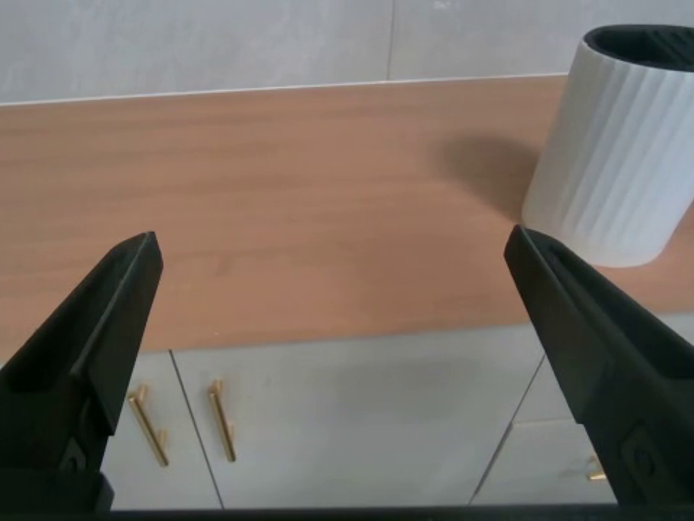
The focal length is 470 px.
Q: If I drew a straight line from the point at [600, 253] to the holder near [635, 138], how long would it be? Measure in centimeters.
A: 12.0
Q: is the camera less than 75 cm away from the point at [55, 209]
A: Yes.
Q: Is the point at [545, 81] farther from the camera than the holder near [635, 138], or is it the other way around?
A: point at [545, 81]
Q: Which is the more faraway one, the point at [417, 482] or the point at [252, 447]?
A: point at [417, 482]
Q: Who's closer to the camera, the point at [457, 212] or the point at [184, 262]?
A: point at [184, 262]
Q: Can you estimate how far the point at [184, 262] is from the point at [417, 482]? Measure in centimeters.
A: 50.3
